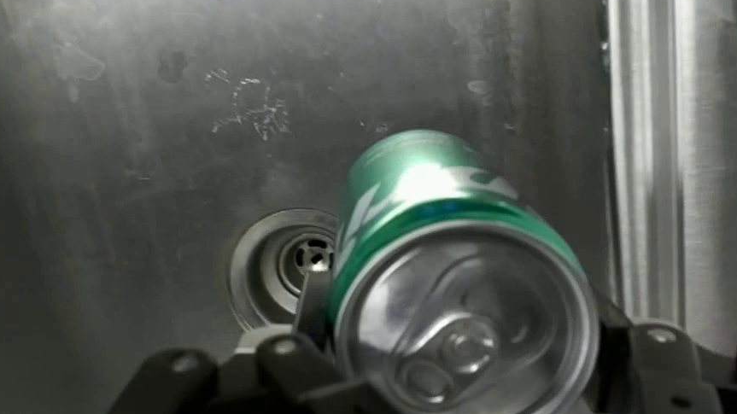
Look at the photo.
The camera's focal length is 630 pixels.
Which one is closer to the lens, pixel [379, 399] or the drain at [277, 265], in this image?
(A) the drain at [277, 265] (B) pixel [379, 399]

B

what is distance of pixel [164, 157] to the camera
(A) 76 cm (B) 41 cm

B

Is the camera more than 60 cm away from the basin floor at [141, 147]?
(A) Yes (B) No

B

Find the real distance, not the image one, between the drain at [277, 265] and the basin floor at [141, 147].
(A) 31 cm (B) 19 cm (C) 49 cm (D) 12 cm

D

